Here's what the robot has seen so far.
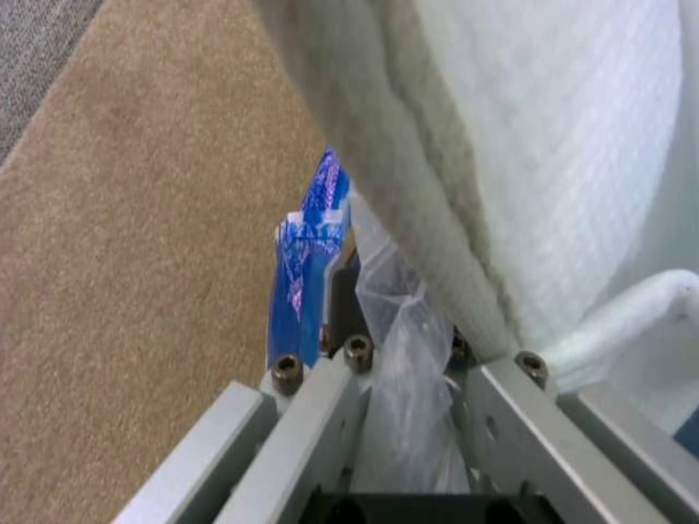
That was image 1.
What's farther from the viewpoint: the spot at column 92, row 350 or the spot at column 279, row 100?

The spot at column 279, row 100

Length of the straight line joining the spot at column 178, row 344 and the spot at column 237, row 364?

2.2 in

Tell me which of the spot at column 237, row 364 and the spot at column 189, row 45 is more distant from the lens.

The spot at column 189, row 45

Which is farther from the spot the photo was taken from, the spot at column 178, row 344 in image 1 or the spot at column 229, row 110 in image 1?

The spot at column 229, row 110 in image 1

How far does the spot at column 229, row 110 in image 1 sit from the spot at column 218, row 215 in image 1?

4.1 in

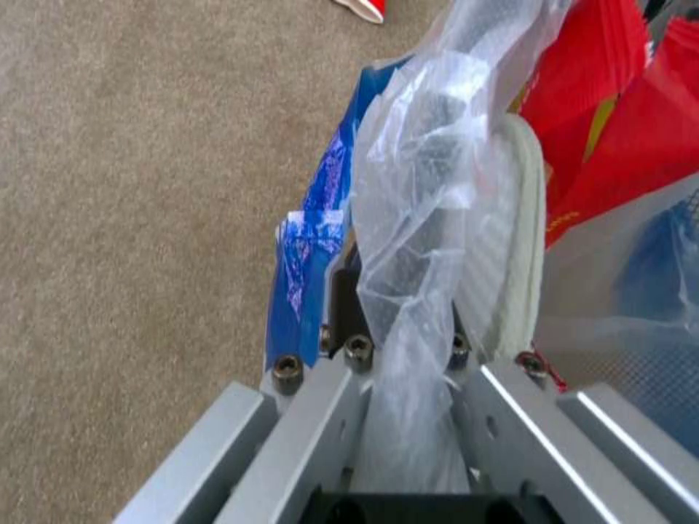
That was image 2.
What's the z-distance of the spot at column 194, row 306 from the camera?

14.2 in

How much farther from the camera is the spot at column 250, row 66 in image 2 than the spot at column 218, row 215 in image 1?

3.3 in

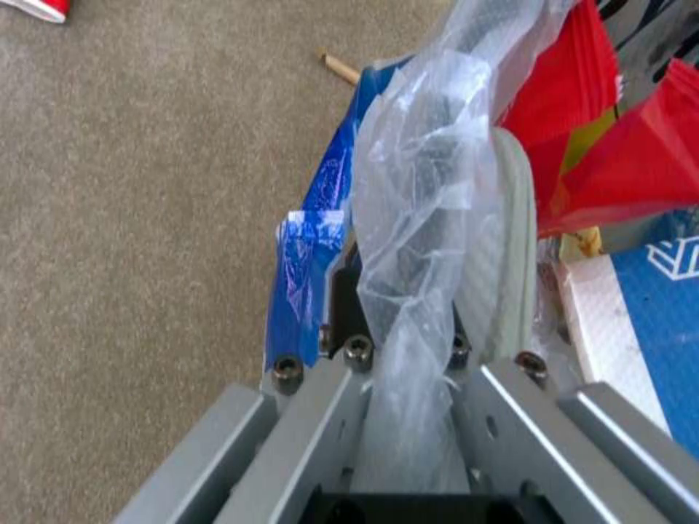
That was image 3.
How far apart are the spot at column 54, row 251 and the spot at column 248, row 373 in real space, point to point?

8.3 in

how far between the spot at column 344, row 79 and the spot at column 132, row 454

15.3 in

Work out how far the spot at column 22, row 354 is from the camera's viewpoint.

12.4 in

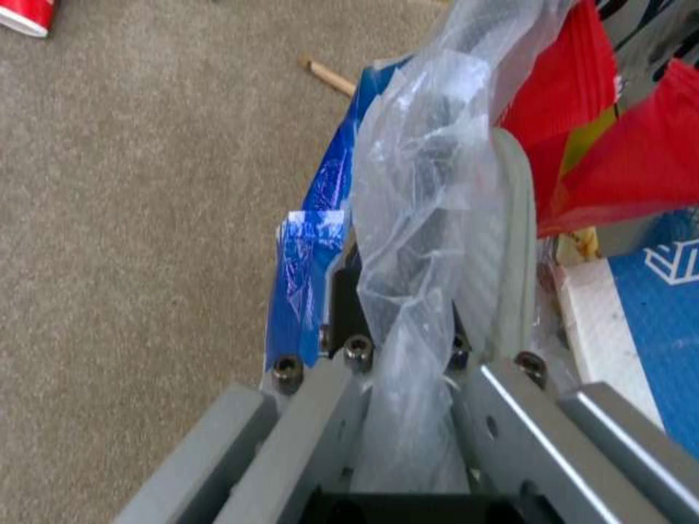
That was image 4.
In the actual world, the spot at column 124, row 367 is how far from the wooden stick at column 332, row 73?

13.4 in

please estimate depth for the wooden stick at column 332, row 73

18.0 in

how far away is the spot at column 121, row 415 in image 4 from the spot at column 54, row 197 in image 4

7.6 in

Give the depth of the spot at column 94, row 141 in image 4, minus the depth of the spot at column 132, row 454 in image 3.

3.5 in

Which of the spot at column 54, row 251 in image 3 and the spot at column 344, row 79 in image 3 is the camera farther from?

The spot at column 344, row 79 in image 3

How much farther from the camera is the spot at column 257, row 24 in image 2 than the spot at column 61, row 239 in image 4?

5.1 in

